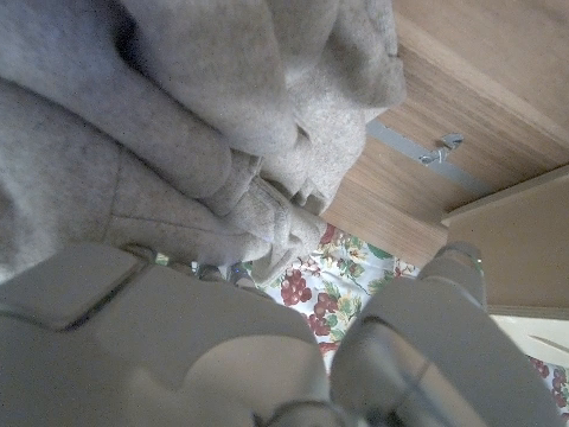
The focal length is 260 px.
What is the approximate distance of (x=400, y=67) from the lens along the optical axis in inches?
6.70

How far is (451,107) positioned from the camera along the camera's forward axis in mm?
194

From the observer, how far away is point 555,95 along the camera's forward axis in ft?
0.538

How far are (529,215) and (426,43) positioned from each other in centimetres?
16.8

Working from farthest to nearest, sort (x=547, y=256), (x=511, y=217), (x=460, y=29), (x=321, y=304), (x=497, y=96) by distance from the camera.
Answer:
1. (x=321, y=304)
2. (x=511, y=217)
3. (x=547, y=256)
4. (x=497, y=96)
5. (x=460, y=29)

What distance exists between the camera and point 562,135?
18.7 cm

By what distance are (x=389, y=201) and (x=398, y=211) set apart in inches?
1.12

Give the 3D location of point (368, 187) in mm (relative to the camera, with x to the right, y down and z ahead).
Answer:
(103, -29, 334)

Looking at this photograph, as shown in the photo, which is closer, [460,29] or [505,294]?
[460,29]

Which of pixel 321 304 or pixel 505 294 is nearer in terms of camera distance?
pixel 505 294

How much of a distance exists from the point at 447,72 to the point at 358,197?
0.203 meters

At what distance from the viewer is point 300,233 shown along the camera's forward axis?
0.261 m

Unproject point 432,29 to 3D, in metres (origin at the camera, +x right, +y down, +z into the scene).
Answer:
(0.082, -0.094, 0.154)

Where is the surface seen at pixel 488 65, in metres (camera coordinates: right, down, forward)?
(0.118, -0.078, 0.161)

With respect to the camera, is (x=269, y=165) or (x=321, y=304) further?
(x=321, y=304)

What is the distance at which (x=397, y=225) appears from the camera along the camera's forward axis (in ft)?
1.334

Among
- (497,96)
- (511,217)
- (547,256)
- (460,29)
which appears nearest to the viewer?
(460,29)

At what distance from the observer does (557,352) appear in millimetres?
248

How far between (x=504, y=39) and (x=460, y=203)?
0.602 feet

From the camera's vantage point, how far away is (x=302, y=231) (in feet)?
0.871

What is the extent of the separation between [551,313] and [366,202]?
21.3 cm

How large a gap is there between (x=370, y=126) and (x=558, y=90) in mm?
113

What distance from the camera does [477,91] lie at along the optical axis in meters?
0.177
